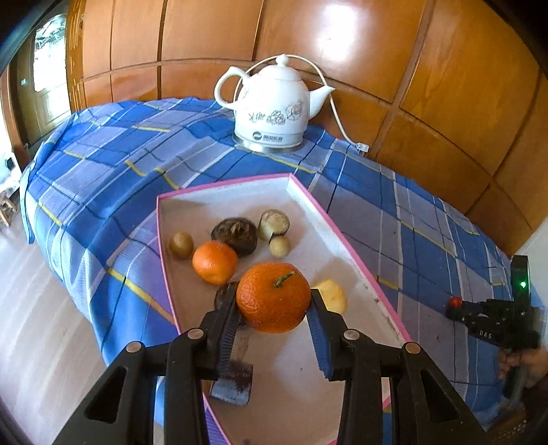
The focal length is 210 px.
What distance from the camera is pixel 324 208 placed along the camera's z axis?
30.4 centimetres

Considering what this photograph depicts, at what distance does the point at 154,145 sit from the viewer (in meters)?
0.330

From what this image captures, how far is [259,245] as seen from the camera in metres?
0.240

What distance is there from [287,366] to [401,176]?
0.522 m

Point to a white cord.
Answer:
(337, 116)

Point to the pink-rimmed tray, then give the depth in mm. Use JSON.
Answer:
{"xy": [356, 264], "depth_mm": 218}

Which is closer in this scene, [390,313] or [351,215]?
[390,313]

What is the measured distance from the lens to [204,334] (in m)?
0.076

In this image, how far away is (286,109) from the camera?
0.325 metres

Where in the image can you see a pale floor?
(34, 308)

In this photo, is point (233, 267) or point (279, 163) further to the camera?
point (279, 163)

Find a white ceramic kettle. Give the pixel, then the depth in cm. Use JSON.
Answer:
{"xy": [274, 106], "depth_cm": 32.1}

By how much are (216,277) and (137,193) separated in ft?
0.561

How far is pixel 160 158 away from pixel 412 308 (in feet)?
1.520

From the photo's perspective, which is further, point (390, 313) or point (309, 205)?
point (309, 205)

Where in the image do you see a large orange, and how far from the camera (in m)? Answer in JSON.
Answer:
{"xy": [273, 297], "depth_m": 0.098}

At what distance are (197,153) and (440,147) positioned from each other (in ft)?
1.940

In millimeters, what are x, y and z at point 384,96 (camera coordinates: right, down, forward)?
(273, -350, 374)

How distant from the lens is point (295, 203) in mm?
296

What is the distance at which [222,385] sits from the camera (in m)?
0.117

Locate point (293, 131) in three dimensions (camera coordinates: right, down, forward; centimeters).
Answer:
(3.9, -20.7, 36.6)

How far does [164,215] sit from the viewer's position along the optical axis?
0.769ft
